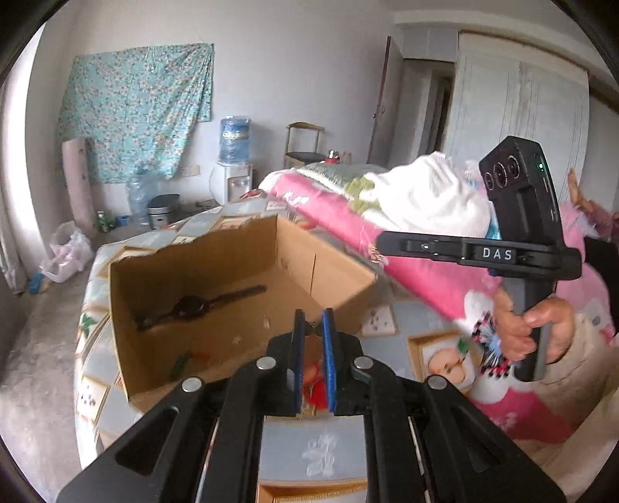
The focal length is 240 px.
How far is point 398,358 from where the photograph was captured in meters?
0.313

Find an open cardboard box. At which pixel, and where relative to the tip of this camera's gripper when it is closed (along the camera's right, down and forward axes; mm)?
[337,273], offset (39, -17, 208)

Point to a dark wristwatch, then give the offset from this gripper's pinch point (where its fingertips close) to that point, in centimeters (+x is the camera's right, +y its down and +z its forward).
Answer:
(190,306), offset (-18.7, 3.6, 20.4)

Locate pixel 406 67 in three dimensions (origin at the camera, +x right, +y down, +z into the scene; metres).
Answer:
(1.342, -2.686, 2.282)

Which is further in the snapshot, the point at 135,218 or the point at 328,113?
the point at 328,113

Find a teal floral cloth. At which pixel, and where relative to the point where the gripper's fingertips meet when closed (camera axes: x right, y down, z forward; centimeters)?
(135, 105), offset (-129.1, -119.3, 98.7)

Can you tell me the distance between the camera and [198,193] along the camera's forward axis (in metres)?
1.852

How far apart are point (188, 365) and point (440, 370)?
1.166 ft

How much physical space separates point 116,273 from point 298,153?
2151 millimetres

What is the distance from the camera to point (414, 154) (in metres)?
3.129

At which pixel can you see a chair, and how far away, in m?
(304, 156), 2.057 m

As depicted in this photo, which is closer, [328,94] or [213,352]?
[213,352]

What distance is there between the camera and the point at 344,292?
33.7 centimetres

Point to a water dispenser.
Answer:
(234,170)

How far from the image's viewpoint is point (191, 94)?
135.2cm

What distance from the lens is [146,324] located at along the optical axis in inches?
11.64

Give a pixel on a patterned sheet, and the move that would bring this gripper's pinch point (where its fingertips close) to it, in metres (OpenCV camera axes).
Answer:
(387, 325), offset (0.127, 0.071, 0.235)

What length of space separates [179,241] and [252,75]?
6.046 ft

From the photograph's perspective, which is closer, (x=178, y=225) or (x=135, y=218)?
(x=178, y=225)

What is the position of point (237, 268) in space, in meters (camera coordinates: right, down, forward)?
(-0.128, 0.014, 0.407)

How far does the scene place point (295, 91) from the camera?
5.965ft

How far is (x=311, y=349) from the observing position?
0.896ft

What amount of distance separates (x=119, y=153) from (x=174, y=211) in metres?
0.731
